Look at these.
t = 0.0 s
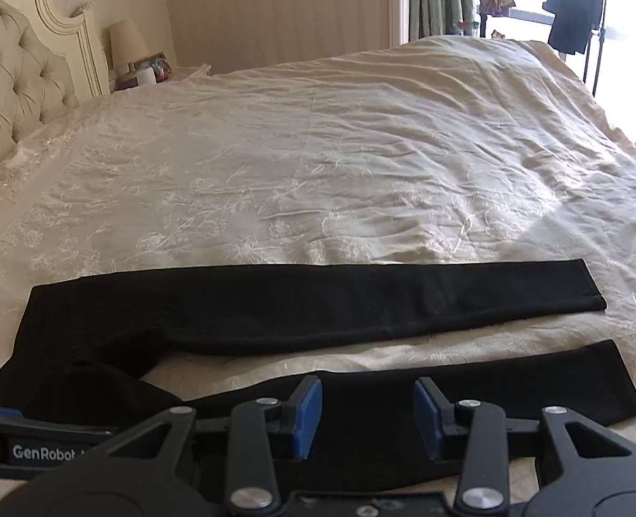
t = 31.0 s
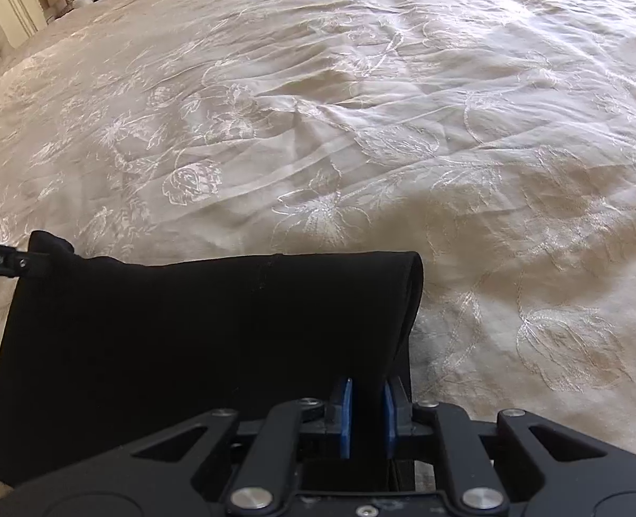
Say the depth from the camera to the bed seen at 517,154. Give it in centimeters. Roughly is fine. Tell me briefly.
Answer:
23 centimetres from the camera.
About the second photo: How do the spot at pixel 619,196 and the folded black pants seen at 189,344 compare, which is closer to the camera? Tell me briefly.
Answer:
The folded black pants seen at 189,344 are nearer.
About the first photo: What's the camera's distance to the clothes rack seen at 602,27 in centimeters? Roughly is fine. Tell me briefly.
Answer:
I'd estimate 158 centimetres.
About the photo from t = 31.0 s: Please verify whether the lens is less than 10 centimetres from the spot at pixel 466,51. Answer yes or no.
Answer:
no
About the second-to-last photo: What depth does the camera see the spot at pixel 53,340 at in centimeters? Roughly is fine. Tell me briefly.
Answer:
Roughly 46 centimetres from the viewpoint.
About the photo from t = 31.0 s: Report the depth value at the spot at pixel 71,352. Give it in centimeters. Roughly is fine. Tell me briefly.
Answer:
19 centimetres, roughly.
